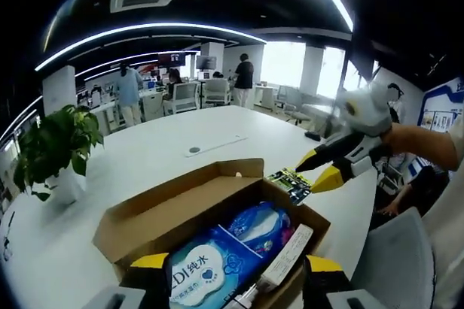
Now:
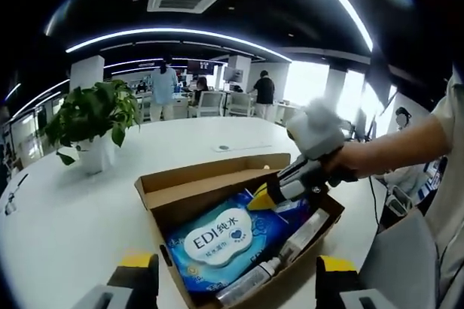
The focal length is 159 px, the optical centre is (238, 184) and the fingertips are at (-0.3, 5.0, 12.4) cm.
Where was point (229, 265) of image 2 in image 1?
[203, 304]
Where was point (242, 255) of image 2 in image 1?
[215, 294]
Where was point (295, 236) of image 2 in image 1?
[271, 269]
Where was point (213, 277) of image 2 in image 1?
out of view
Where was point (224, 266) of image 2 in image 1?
[198, 305]
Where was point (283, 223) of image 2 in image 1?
[256, 258]
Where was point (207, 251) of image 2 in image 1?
[180, 292]
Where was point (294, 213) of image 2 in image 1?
[271, 235]
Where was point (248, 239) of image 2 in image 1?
[220, 279]
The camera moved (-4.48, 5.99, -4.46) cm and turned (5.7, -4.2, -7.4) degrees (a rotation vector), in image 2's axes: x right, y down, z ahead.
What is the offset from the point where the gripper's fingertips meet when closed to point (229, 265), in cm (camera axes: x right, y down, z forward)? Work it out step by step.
Match in image 1: (203, 304)
Lens distortion: too large to triangulate
Estimated depth ≈ 19.4 cm
Right of the camera ≈ -1.2 cm
Down from the camera ≈ 10.9 cm
From the fingertips = (right, down, depth) − fingertips = (-1.2, 10.9, 19.4) − (-0.3, 5.0, 12.4) = (-0.9, 5.9, 7.0) cm
Between the fingers? no
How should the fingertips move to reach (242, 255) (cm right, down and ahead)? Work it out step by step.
Match in image 1: (215, 294)
Lens distortion: too large to triangulate
Estimated depth ≈ 20.7 cm
Right of the camera ≈ 0.6 cm
Down from the camera ≈ 9.9 cm
From the fingertips = (right, down, depth) − fingertips = (0.6, 9.9, 20.7) − (-0.3, 5.0, 12.4) = (0.9, 4.9, 8.3) cm
Between the fingers? no
